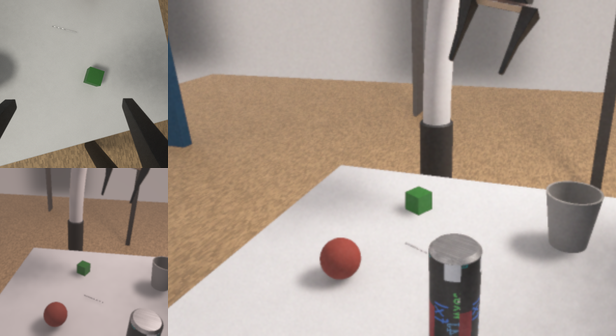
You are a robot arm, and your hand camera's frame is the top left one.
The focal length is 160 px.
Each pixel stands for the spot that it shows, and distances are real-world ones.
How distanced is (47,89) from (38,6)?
192 millimetres

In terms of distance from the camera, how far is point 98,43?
38.3 centimetres

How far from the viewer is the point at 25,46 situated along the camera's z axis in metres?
0.350

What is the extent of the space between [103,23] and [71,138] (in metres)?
0.286

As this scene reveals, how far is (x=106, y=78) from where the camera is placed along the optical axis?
14.98 inches

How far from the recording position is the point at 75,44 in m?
0.372

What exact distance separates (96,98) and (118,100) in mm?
57

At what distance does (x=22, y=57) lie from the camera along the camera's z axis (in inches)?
13.67

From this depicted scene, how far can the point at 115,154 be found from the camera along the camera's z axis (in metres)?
1.200

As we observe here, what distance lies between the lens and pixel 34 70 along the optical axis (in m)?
0.350

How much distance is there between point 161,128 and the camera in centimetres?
128.6

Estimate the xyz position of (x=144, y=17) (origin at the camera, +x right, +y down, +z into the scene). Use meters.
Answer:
(0.161, -0.175, 0.411)

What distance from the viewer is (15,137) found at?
0.334m

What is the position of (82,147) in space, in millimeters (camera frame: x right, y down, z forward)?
(-9, 471, 1156)

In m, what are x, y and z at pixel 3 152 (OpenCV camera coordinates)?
(-0.169, 0.144, 0.328)
